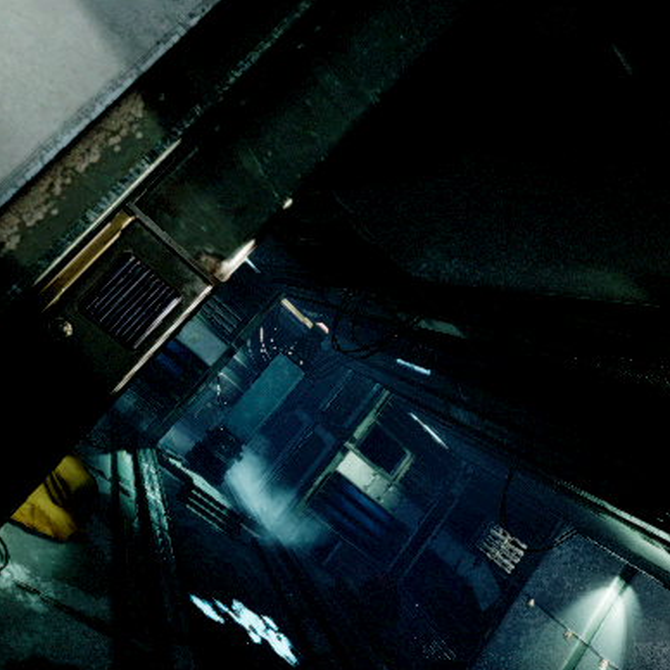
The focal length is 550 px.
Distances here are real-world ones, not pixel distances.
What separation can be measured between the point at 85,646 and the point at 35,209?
4.81 m

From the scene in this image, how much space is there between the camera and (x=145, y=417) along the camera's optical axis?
39.3 ft

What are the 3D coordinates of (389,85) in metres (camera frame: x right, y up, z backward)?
(0.15, 0.72, -1.52)

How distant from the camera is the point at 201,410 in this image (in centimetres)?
1602

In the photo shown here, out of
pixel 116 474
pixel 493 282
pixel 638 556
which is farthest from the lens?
pixel 638 556

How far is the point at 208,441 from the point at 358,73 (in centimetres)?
1327

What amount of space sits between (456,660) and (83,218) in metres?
13.3

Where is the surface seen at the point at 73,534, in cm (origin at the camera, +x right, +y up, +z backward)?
(-280, -210, -617)

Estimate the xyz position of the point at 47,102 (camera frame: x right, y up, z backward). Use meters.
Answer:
(-0.65, 0.53, -1.22)

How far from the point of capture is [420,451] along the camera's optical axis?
14.8 metres

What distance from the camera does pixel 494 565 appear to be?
12.9m

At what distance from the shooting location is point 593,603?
1083 centimetres

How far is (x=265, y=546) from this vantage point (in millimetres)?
12940

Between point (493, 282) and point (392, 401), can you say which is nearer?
point (493, 282)

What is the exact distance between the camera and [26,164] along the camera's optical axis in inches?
48.1

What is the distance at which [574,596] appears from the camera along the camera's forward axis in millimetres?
11167

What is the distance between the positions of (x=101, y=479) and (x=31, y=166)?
26.3 ft

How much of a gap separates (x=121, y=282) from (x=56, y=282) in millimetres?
141

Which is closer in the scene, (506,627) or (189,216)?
(189,216)

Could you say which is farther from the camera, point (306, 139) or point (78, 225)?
point (306, 139)

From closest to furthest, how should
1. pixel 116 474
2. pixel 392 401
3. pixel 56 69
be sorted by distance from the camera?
pixel 56 69, pixel 116 474, pixel 392 401

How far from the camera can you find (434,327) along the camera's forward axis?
22.3 feet

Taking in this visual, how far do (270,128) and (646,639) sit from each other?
1153 cm
